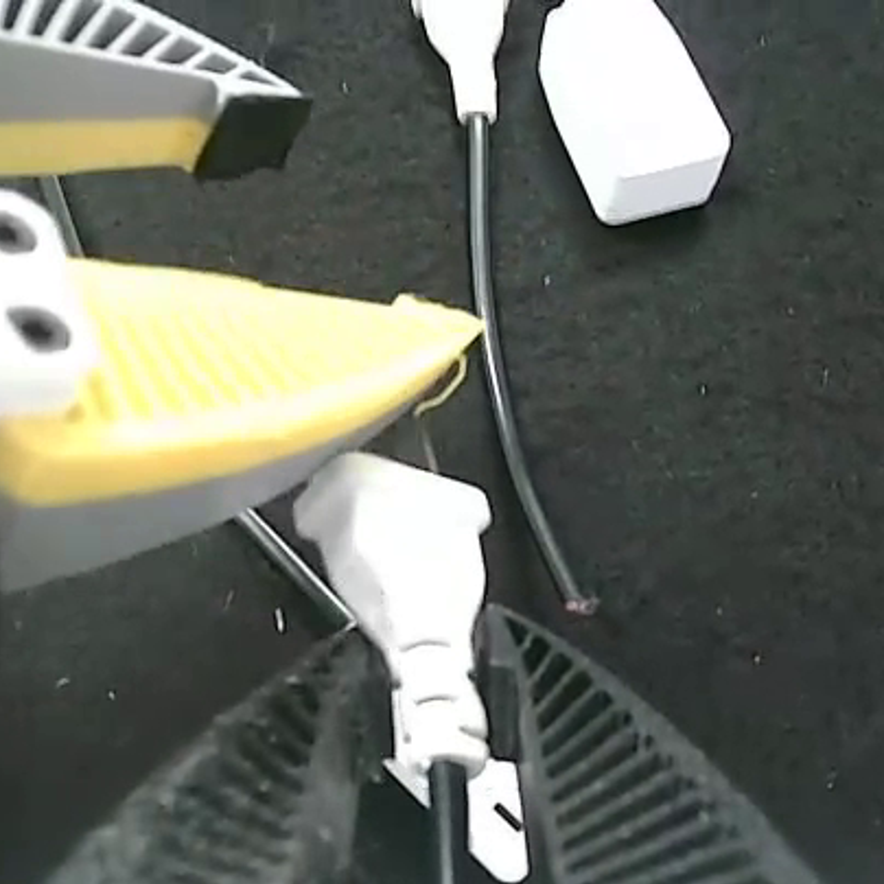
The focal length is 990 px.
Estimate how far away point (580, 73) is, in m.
0.227
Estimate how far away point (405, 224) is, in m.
0.232
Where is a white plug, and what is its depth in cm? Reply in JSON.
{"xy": [397, 530], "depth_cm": 11.8}
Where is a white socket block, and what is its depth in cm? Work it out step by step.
Pixel: (644, 132)
Edge pixels: (560, 136), (698, 74)
Span in the image = sqrt((698 - 560)^2 + (136 - 74)^2) = 151 px
Physical span ≈ 3.4 cm
Depth = focal length * physical span / span in the image = 990 * 3.4 / 151 = 22.3 cm
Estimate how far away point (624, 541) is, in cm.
21.6
